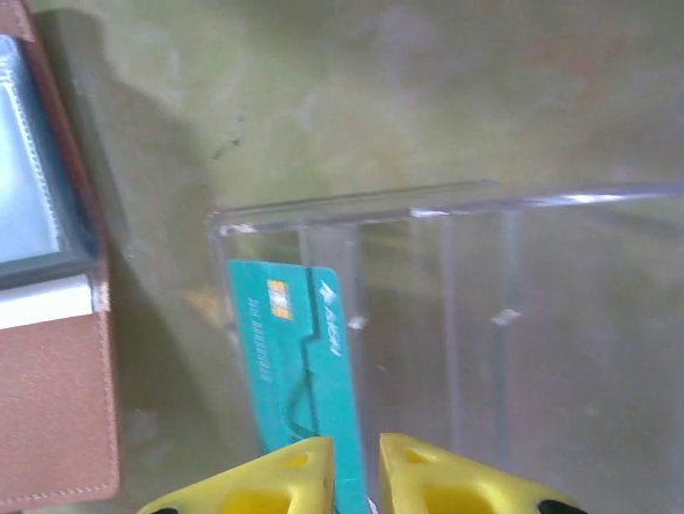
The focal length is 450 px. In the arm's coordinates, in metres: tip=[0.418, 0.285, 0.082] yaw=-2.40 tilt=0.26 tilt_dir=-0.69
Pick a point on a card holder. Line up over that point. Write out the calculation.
Card holder: at (45, 406)
Spot straight below the gripper: (359, 408)
Error right in the picture ≈ -0.105 m
Error up in the picture ≈ -0.014 m
Picture right, in the arm's axes = (cos(yaw), sin(yaw)) = (cos(-2.40), sin(-2.40)) = (-0.737, -0.675)
Picture up, in the arm's axes = (-sin(yaw), cos(yaw)) = (0.675, -0.737)
Move = error right × picture right + error up × picture up = -0.105 × (-0.737, -0.675) + (-0.014) × (0.675, -0.737) = (0.068, 0.081) m
New position = tip + move = (0.418, 0.285) + (0.068, 0.081) = (0.486, 0.366) m
Distance to move = √(0.068² + 0.081²) = 0.106 m
Lined up already (within 0.02 m)? 0.106 ≥ 0.02, so no
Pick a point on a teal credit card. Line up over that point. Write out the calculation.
Teal credit card: at (288, 304)
Spot straight below the gripper: (359, 408)
Error right in the picture ≈ -0.019 m
Error up in the picture ≈ 0.023 m
Picture right, in the arm's axes = (cos(yaw), sin(yaw)) = (cos(-2.40), sin(-2.40)) = (-0.737, -0.675)
Picture up, in the arm's axes = (-sin(yaw), cos(yaw)) = (0.675, -0.737)
Move = error right × picture right + error up × picture up = -0.019 × (-0.737, -0.675) + 0.023 × (0.675, -0.737) = (0.030, -0.004) m
New position = tip + move = (0.418, 0.285) + (0.030, -0.004) = (0.448, 0.281) m
Distance to move = √(0.030² + (-0.004)²) = 0.030 m
Lined up already (within 0.02 m)? 0.030 ≥ 0.02, so no
